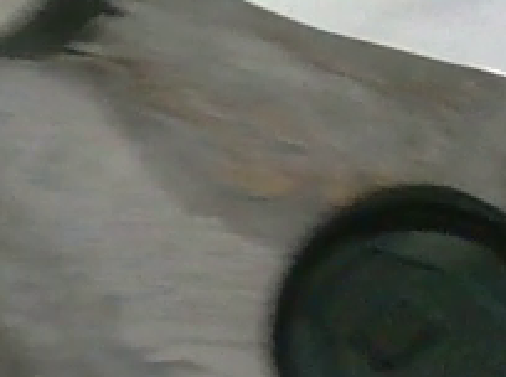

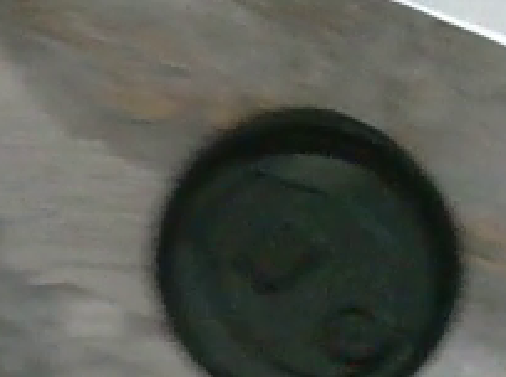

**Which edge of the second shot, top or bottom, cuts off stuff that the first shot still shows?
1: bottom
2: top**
2

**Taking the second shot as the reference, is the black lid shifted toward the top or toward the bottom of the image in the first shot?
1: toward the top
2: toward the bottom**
2

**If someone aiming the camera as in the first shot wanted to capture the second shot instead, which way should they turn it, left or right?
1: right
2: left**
1

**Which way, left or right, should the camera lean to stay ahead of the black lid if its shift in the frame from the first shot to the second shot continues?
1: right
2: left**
2

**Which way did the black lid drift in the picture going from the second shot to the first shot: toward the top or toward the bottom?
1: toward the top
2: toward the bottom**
2

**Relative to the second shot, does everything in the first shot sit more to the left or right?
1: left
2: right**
2

